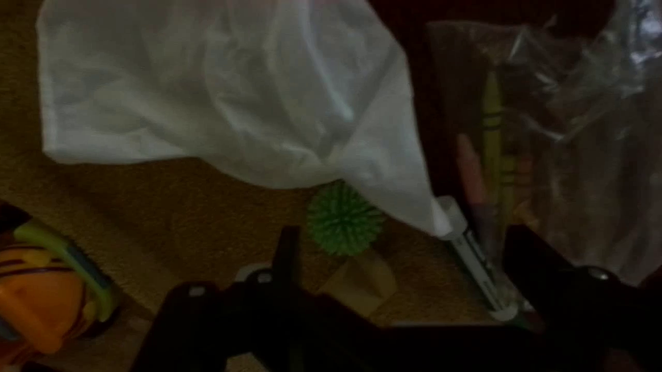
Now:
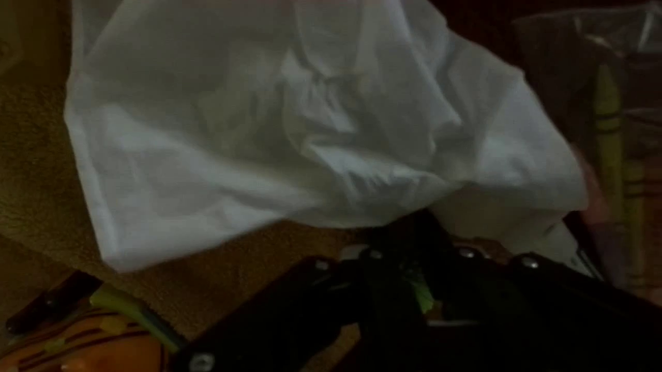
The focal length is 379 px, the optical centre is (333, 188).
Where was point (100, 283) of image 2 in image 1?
[28, 217]
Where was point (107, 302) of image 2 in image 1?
[33, 236]
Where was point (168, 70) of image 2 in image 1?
[122, 16]
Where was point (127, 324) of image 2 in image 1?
[51, 259]
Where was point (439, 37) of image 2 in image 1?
[360, 26]
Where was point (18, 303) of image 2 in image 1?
out of view
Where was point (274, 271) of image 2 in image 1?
[204, 223]
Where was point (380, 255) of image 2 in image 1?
on the gripper
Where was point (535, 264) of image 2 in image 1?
on the gripper
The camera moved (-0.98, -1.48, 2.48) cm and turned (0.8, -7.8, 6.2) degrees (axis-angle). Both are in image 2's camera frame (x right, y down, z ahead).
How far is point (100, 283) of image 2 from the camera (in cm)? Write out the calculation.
Same point in image 1: (28, 217)
Lens distortion: small
Corrected for the turn = (28, 217) rotated by (-0.8, 7.8, -6.2) degrees = (109, 247)
Disparity in y = 247 - 283 = -36 px
Pixels from centre = 247 - 188 = 59 px
Depth = (focal length * move down - pixels from centre * move ahead) / disparity = (379 * (-1.48) - 59 * 2.48) / (-36) = (-560.92 - 146.32) / (-36) = -707.24 / (-36) = 19.6 cm
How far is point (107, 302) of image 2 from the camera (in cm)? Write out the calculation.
Same point in image 1: (33, 236)
Lens distortion: small
Corrected for the turn = (33, 236) rotated by (-0.8, 7.8, -6.2) degrees = (115, 264)
Disparity in y = 264 - 302 = -38 px
Pixels from centre = 264 - 188 = 76 px
Depth = (focal length * move down - pixels from centre * move ahead) / disparity = (379 * (-1.48) - 76 * 2.48) / (-38) = (-560.92 - 188.48) / (-38) = -749.4 / (-38) = 19.7 cm
